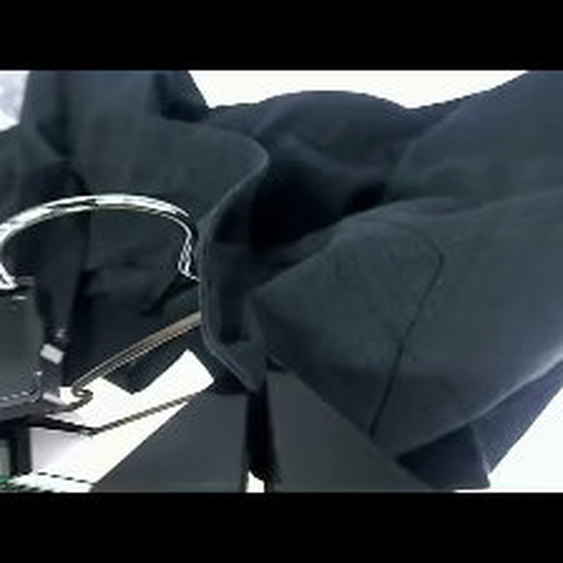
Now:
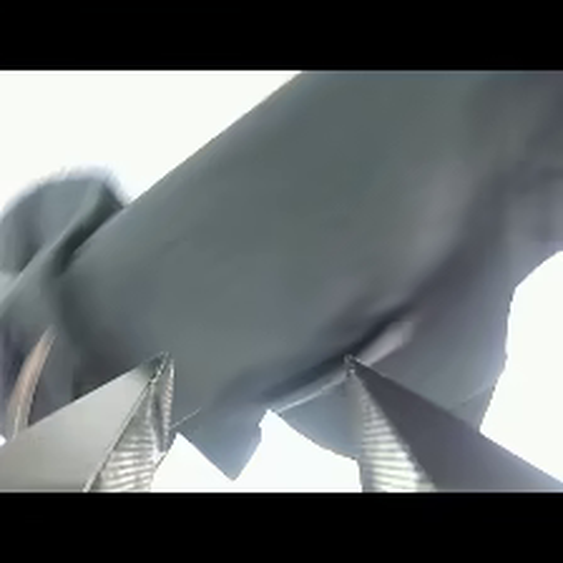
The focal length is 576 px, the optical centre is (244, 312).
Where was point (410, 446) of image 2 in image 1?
on the gripper
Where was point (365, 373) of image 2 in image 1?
on the gripper
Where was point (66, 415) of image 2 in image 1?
on the gripper
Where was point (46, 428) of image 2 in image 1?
on the gripper
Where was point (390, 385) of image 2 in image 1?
on the gripper
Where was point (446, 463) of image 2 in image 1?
on the gripper
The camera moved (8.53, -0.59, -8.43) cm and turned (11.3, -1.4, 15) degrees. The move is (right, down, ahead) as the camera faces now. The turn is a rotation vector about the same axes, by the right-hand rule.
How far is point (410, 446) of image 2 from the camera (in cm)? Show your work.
In image 1: it moves with the camera, so can't triangulate
Estimated depth ≈ 11.8 cm
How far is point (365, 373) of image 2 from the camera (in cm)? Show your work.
In image 1: it moves with the camera, so can't triangulate
Estimated depth ≈ 15.4 cm
